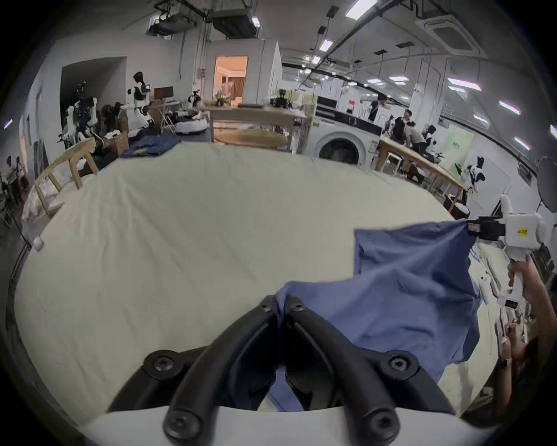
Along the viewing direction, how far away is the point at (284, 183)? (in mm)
~509 millimetres
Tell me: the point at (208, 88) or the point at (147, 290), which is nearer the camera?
The point at (147, 290)
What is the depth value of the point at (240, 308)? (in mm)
~214 millimetres
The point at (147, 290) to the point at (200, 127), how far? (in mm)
~3683 millimetres
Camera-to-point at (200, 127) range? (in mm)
~2841 millimetres
